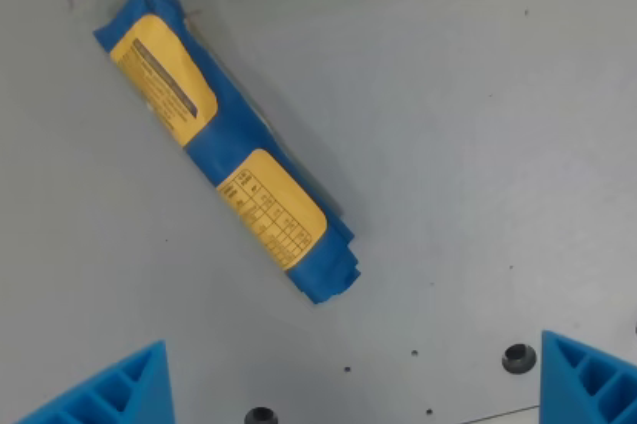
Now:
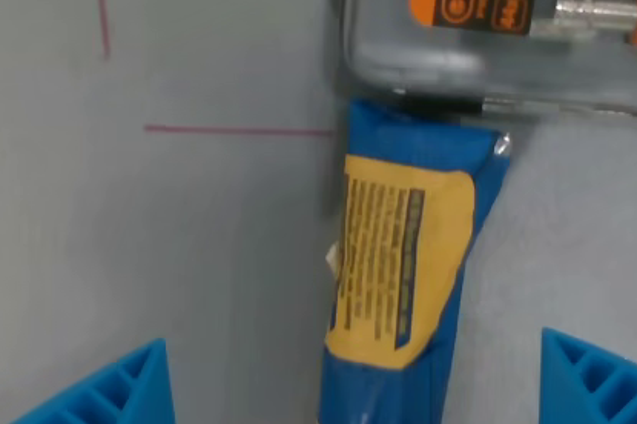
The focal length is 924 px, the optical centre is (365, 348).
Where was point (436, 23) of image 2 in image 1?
out of view
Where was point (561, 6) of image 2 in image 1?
out of view
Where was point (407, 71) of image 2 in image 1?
out of view
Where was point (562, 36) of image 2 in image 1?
out of view
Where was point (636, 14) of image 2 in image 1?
out of view
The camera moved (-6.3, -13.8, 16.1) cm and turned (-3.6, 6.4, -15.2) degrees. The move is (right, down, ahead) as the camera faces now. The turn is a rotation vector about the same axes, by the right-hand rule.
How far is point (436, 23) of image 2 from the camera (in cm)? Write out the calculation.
Match in image 1: out of view, so can't triangulate
Estimated depth ~ 19.4 cm
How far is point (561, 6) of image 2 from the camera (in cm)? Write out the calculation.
Match in image 1: out of view, so can't triangulate
Estimated depth ~ 19.5 cm
